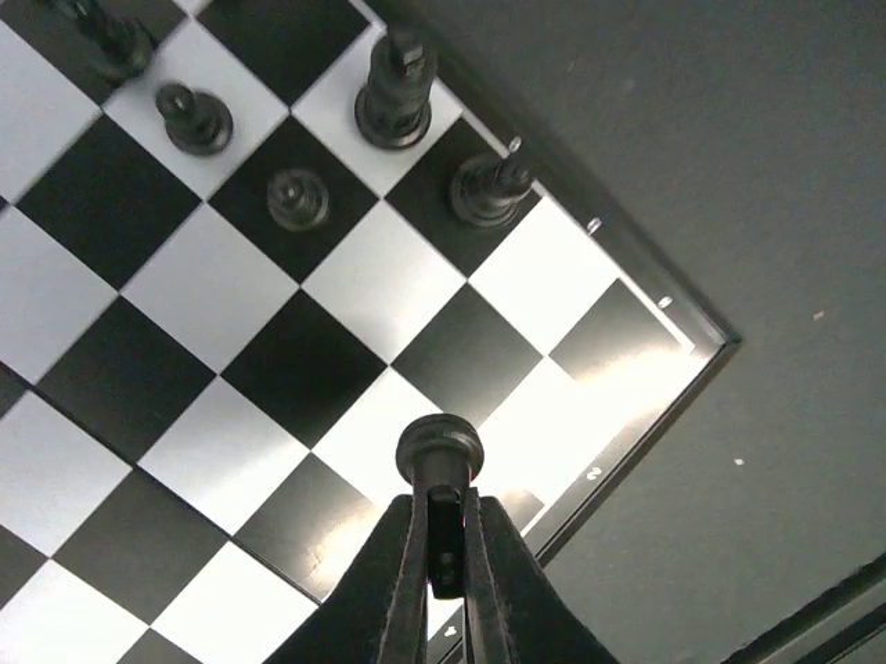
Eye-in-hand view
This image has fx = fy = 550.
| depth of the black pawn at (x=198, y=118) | 12.2 centimetres |
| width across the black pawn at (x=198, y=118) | 1.4 centimetres |
